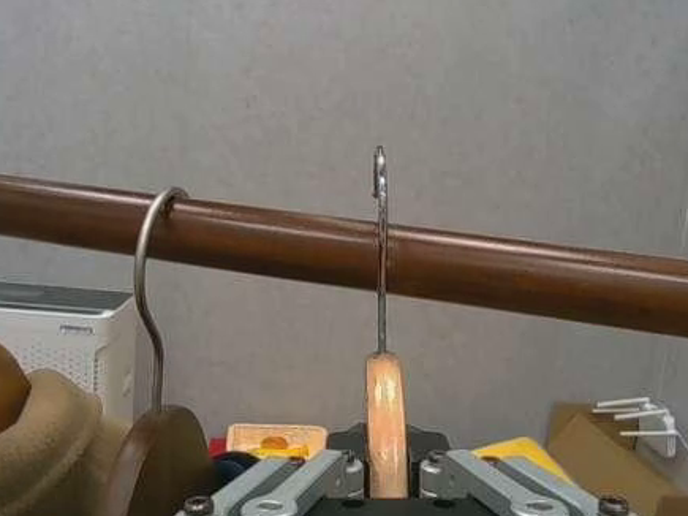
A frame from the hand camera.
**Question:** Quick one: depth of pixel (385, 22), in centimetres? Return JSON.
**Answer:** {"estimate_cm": 177}

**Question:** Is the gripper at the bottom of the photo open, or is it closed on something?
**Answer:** It appears to be closed on a light wooden piece with a metal hook on top.

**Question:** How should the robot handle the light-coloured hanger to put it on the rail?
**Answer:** Keep a firm grip on its wooden part, and move it so the open side of the hook goes over the rail before letting go.

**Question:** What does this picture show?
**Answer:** A gripper holds a light wooden hanger up near a brown rail, where a darker hanger already hangs, with a grey wall and a white appliance behind.

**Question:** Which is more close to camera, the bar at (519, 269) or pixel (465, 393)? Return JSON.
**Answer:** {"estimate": "bar at (519, 269)"}

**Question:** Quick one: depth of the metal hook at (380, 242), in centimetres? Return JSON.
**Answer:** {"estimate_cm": 21}

